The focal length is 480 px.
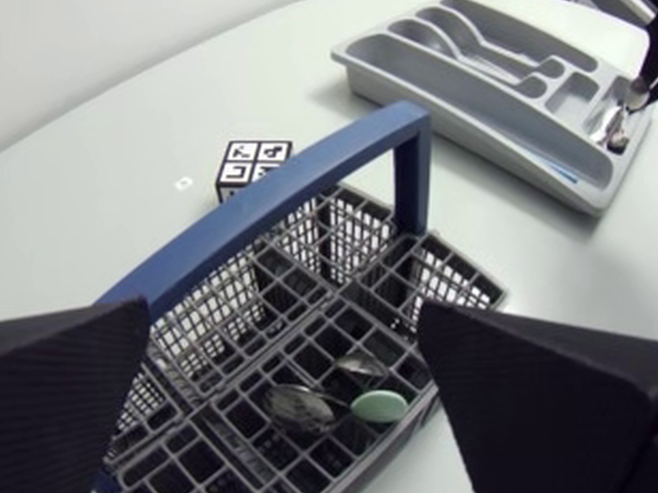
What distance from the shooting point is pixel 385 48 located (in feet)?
1.907

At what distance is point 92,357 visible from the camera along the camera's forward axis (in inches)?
3.05

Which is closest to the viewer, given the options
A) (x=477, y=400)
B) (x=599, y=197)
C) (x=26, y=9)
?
(x=477, y=400)

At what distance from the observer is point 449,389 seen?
0.318ft

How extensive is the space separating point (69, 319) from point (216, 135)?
0.492m

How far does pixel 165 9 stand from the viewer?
0.632 m

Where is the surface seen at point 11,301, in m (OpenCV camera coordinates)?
(-0.301, 0.062, 0.392)

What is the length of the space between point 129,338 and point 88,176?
0.482m

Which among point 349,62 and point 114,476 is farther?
point 349,62

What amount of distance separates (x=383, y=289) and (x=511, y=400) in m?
0.188

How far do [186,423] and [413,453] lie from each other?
0.173m

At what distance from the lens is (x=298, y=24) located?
0.720 m

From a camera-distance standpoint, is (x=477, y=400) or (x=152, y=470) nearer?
(x=477, y=400)

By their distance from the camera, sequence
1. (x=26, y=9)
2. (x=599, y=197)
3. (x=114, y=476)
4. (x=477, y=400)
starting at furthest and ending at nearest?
(x=26, y=9)
(x=599, y=197)
(x=114, y=476)
(x=477, y=400)

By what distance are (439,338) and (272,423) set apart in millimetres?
134

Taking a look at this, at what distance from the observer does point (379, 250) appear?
0.273m

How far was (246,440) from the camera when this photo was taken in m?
0.204

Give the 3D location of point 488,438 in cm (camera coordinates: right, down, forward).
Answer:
(2.9, 3.6, 8.1)

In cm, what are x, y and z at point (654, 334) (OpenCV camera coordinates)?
(28.7, 8.5, 35.3)

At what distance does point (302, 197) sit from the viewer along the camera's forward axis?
0.557ft

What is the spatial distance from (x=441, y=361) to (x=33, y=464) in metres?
0.080

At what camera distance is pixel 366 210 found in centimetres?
29.9

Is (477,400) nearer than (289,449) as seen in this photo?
Yes
